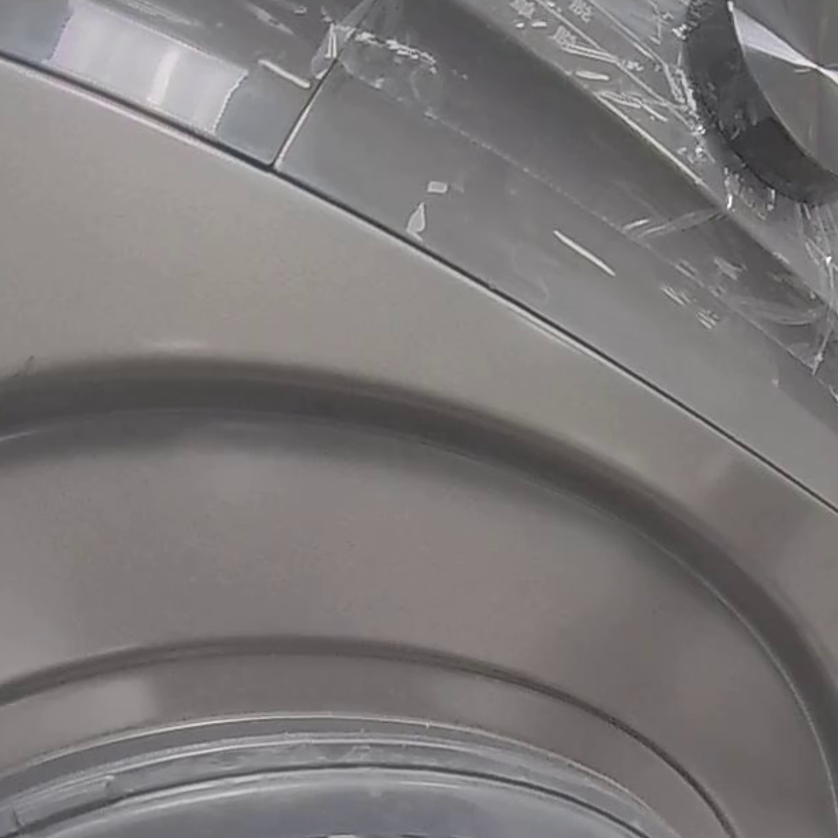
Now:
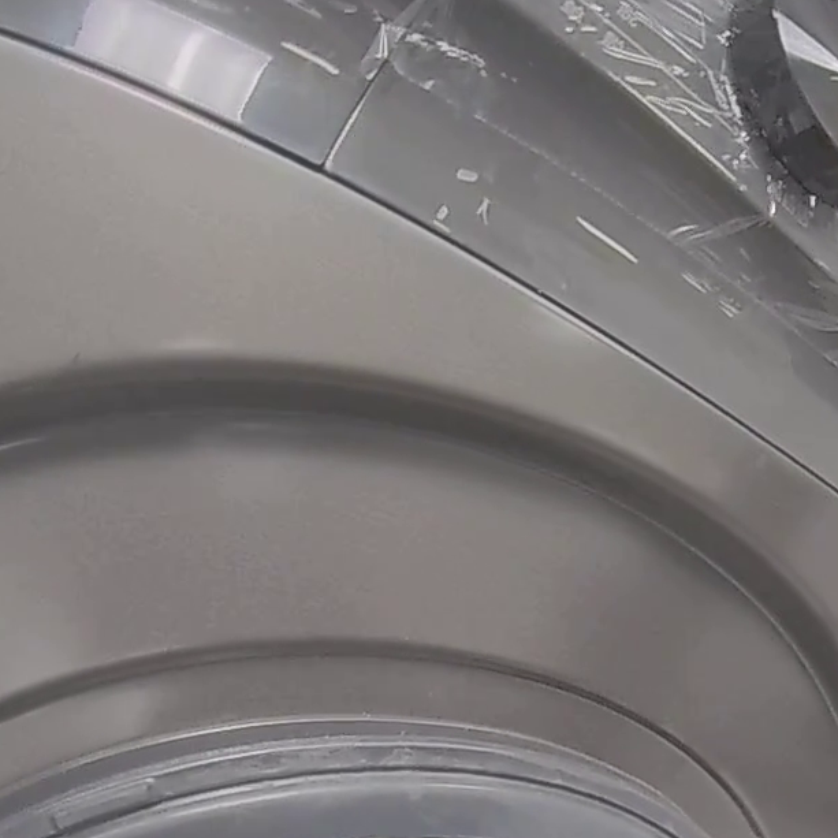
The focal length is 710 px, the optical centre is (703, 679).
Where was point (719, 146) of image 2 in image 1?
[675, 140]
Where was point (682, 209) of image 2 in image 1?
[638, 205]
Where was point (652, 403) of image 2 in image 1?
[609, 398]
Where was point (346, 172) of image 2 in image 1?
[304, 176]
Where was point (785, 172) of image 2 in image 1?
[743, 166]
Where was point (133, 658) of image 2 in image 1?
[92, 656]
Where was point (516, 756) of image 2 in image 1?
[477, 753]
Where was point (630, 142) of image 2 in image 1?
[584, 137]
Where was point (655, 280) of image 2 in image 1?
[610, 275]
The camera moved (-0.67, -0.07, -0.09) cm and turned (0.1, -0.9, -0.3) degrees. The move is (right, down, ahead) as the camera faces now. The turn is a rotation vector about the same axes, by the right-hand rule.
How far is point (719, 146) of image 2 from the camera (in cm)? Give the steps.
Same point in image 1: (675, 140)
Lens distortion: too large to triangulate
Estimated depth ≈ 12.2 cm
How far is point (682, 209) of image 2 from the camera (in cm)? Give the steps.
Same point in image 1: (638, 205)
Lens distortion: too large to triangulate
Estimated depth ≈ 12.8 cm
